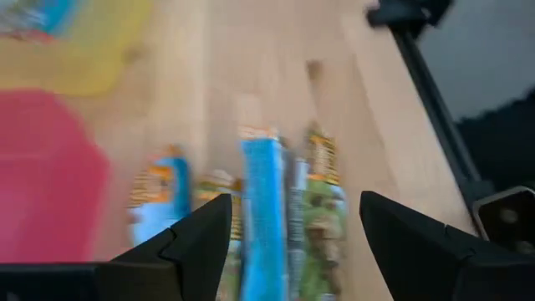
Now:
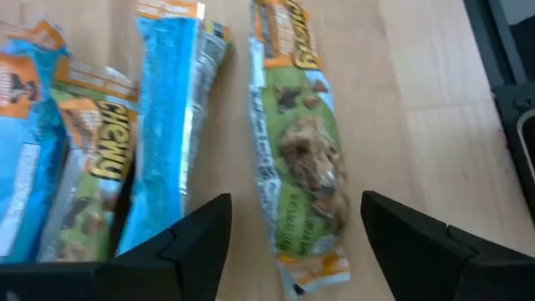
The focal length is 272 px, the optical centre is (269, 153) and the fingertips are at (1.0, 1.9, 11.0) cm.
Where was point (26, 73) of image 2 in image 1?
[168, 176]
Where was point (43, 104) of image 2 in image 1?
[177, 193]
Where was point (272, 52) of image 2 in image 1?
[311, 170]
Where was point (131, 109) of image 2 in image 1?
[235, 195]
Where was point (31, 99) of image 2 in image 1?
[170, 191]
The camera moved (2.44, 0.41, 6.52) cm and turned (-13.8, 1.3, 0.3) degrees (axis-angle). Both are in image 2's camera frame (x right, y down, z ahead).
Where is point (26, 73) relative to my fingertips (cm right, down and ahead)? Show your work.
Match in image 1: (168, 176)
Lens distortion: small
Without the rotation = (168, 176) rotated by (13.8, -1.3, -0.3) degrees = (160, 111)
Parallax in x = 160 − 26 = 134 px
Pixels from centre = 160 − 269 = -109 px
Depth = (focal length × move right − pixels from centre × move ahead) ÷ parallax = (272 × 2.44 − (-109) × 6.52) ÷ 134 = (663.68 − (-710.68)) ÷ 134 = 1374.36 ÷ 134 = 10.3 cm
Right of the camera ≈ -9.4 cm
Down from the camera ≈ -3.1 cm
Offset = (right, down, depth) − fingertips = (-9.4, -3.1, 10.3) − (1.0, 1.9, 11.0) = (-10.4, -5.0, -0.7) cm
If I closed now, would that point be between the fingertips? no
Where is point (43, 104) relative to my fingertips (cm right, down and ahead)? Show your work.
Match in image 1: (177, 193)
Lens distortion: small
Without the rotation = (177, 193) rotated by (13.8, -1.3, -0.3) degrees = (171, 128)
Parallax in x = 171 − 43 = 128 px
Pixels from centre = 171 − 269 = -98 px
Depth = (focal length × move right − pixels from centre × move ahead) ÷ parallax = (272 × 2.44 − (-98) × 6.52) ÷ 128 = (663.68 − (-638.96)) ÷ 128 = 1302.64 ÷ 128 = 10.2 cm
Right of the camera = (x − centre x) × depth ÷ focal length = (43 − 269) × 10.2 ÷ 272 = -8.5 cm
Down from the camera = (y − centre y) × depth ÷ focal length = (104 − 153) × 10.2 ÷ 272 = -1.8 cm
Offset = (right, down, depth) − fingertips = (-8.5, -1.8, 10.2) − (1.0, 1.9, 11.0) = (-9.5, -3.7, -0.8) cm
If I closed now, would that point be between the fingertips? no
